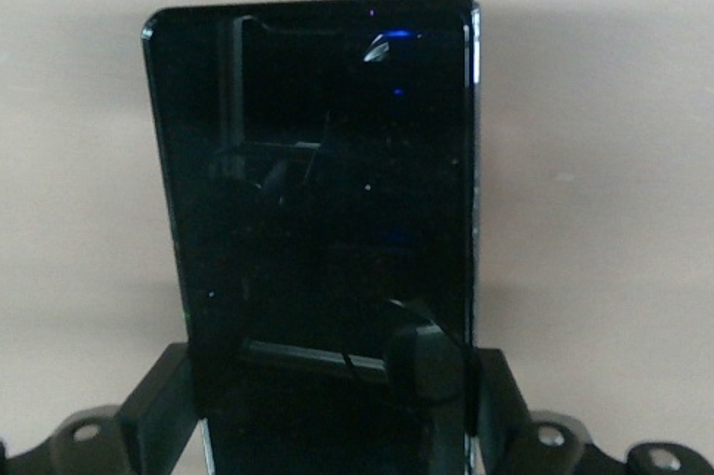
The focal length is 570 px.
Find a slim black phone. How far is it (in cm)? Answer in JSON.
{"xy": [317, 121], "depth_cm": 12.3}
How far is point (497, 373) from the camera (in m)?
0.134
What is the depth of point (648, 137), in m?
0.165
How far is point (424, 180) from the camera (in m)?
0.124
